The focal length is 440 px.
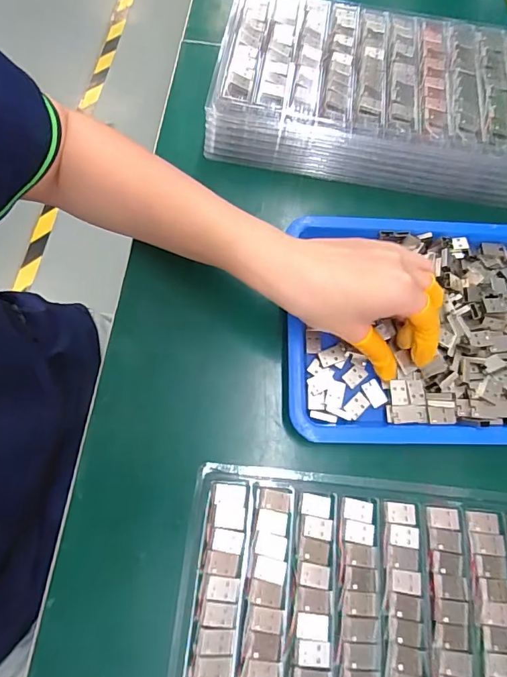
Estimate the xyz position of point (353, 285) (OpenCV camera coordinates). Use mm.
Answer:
(62, -35, 271)

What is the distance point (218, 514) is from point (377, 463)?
0.115m

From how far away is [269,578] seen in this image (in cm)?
30.0

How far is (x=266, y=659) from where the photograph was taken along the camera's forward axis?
289 mm

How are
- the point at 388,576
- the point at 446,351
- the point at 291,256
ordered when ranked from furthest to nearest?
1. the point at 446,351
2. the point at 388,576
3. the point at 291,256

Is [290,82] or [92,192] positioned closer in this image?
[92,192]

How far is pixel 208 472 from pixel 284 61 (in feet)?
1.102

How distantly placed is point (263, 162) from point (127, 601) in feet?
1.109

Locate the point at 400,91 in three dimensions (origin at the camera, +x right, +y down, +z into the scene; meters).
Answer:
(0.128, -0.215, 0.350)

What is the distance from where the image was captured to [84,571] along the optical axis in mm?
303

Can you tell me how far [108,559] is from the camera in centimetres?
30.7

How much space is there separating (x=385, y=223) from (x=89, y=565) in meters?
0.318

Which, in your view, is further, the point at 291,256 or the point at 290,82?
the point at 290,82

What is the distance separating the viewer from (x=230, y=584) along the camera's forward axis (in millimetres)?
297

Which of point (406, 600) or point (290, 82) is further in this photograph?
point (290, 82)

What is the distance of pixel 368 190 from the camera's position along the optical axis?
1.300 feet

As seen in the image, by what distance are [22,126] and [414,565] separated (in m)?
0.357

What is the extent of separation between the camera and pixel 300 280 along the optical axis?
275mm

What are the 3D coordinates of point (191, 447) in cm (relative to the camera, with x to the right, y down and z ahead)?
(-4.2, 7.0, 32.4)

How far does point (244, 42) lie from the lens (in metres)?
0.354

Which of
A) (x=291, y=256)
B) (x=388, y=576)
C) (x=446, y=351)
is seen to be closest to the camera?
(x=291, y=256)

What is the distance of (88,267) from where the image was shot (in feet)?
4.137

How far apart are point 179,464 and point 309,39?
37.0 cm
